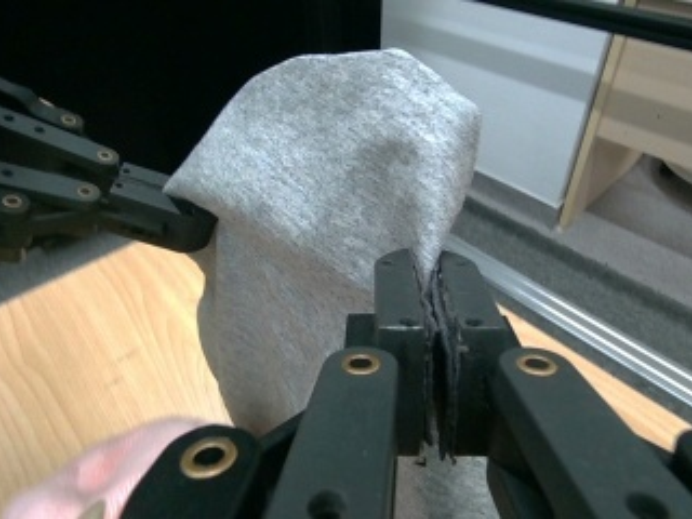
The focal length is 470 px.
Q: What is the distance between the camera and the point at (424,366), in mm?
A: 80
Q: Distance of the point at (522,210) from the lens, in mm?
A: 1489
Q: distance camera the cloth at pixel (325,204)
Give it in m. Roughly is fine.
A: 0.14
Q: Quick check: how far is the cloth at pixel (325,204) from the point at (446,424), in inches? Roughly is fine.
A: 3
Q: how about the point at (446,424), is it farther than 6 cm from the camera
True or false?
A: true
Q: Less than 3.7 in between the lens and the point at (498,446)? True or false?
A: true
